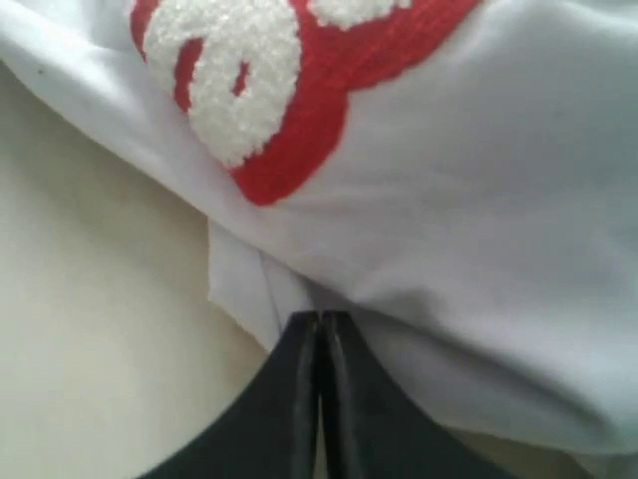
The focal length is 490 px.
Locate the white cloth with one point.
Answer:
(478,200)

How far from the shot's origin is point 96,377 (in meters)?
0.119

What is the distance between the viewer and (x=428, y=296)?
10.3 cm

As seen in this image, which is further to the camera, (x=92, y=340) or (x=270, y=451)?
(x=92, y=340)

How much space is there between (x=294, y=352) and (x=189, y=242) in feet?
0.180

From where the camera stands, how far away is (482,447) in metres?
0.123

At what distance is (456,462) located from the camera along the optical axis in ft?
0.201

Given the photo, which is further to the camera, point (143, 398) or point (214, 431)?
point (143, 398)

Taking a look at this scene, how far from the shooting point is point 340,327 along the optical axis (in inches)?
4.12

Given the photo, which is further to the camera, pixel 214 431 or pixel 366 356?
pixel 366 356

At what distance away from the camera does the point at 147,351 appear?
12.2cm

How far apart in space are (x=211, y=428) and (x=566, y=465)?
0.098 metres

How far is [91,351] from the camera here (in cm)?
12.1

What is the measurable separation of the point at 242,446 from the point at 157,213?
8.7cm

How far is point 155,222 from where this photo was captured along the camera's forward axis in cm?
13.7

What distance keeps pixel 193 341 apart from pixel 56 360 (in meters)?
0.033

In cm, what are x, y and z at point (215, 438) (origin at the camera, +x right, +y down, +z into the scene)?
(-1.4, 3.0, 6.7)

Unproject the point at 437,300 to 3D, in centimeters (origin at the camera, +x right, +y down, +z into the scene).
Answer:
(2.5, 1.7, 10.3)
